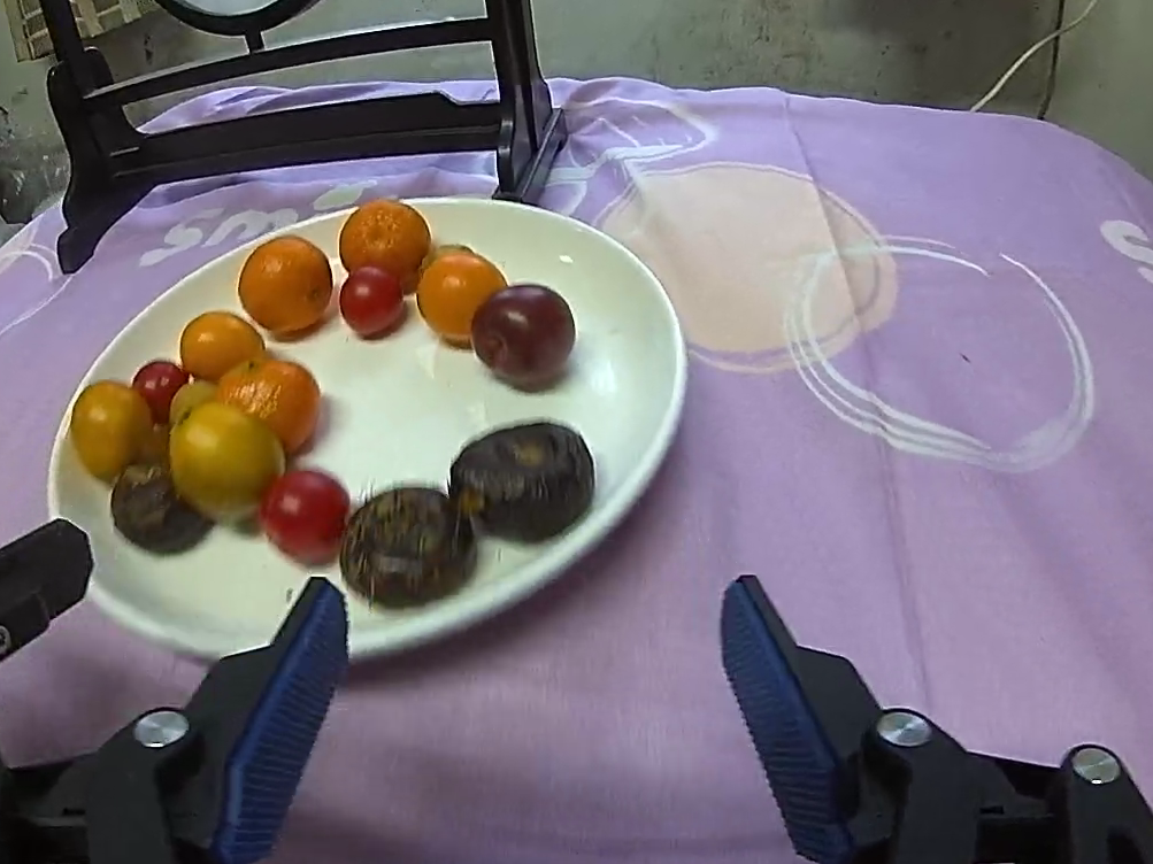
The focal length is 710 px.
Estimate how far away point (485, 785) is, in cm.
17.4
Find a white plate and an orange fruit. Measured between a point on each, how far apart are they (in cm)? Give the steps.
White plate: at (401, 400), depth ≈ 28.4 cm
Orange fruit: at (452, 286), depth ≈ 28.6 cm
Gap in the image plane ≈ 5.1 cm
Depth gap = 28.6 - 28.4 = 0.2 cm
Straight-line distance = √(gap in the image plane² + depth gap²) = √(5.1² + 0.2²) = 5.1 cm
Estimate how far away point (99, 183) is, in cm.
45.6
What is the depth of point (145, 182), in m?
0.464
